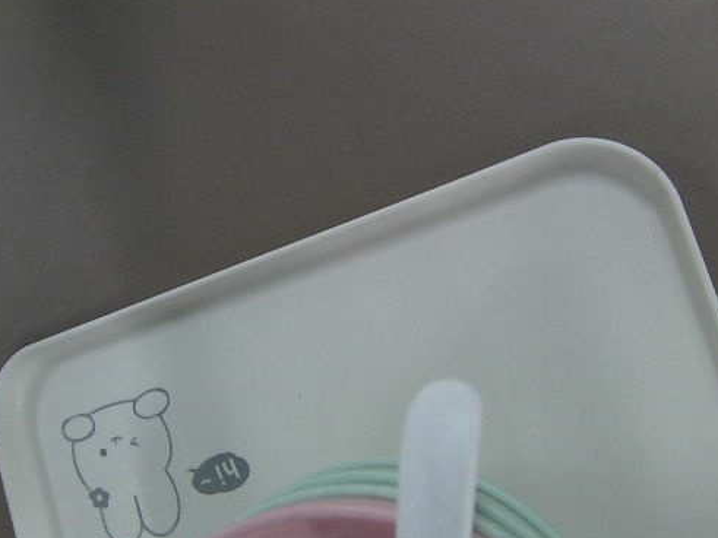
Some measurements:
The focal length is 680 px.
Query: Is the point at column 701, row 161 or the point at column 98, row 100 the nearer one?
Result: point at column 701, row 161
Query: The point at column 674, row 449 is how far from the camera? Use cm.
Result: 23.0
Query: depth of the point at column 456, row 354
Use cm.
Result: 25.6
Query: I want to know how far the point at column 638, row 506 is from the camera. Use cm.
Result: 23.2
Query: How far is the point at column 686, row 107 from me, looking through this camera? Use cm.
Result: 23.7
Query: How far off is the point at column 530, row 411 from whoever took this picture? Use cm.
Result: 24.6
